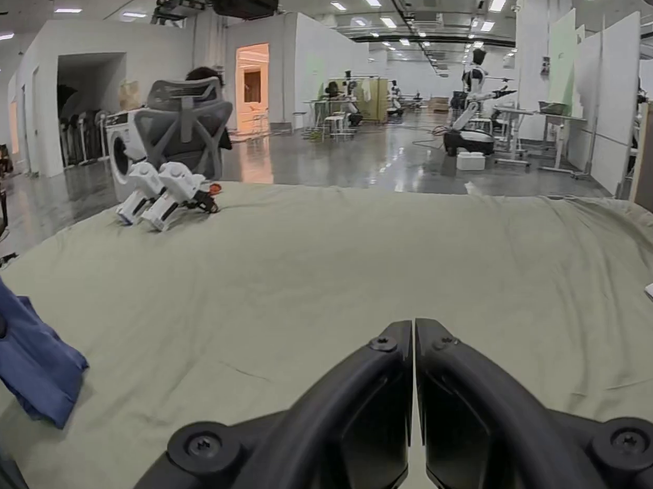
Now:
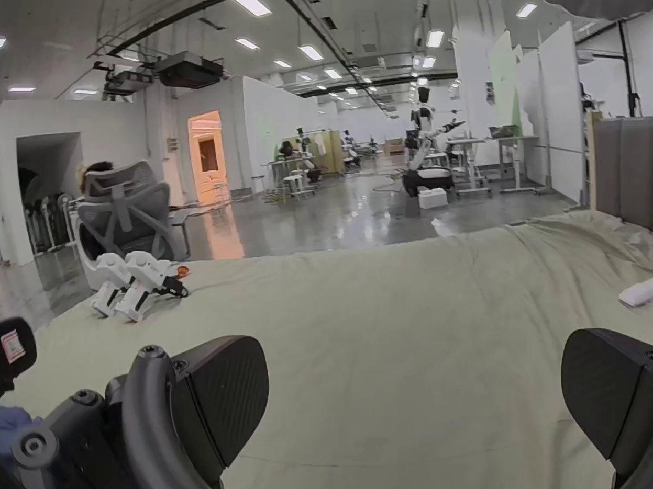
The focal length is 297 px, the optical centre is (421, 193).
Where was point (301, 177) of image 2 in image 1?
[342, 118]
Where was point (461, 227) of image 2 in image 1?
[495, 193]
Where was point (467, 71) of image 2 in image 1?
[525, 42]
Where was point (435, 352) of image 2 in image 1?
[460, 302]
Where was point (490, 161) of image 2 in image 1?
[534, 136]
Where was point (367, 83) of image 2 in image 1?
[422, 38]
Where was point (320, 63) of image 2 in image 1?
[377, 10]
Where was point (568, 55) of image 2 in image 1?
[632, 45]
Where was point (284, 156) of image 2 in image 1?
[328, 96]
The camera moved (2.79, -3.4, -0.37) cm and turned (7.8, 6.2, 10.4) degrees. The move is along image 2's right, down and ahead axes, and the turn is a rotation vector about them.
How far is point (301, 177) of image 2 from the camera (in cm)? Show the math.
Match in image 1: (342, 118)
Lens distortion: small
Without the rotation = (342, 118) rotated by (-7.8, -6.2, -10.4) degrees = (300, 176)
Shift in x = 300 - 301 = -1 px, too small to triangulate
Estimated depth ≈ 539.5 cm
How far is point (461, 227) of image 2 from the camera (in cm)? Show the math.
Match in image 1: (495, 193)
Lens distortion: small
Without the rotation = (495, 193) rotated by (-7.8, -6.2, -10.4) degrees = (465, 223)
Shift in x = 465 - 461 = 4 px, too small to triangulate
Estimated depth ≈ 272.1 cm
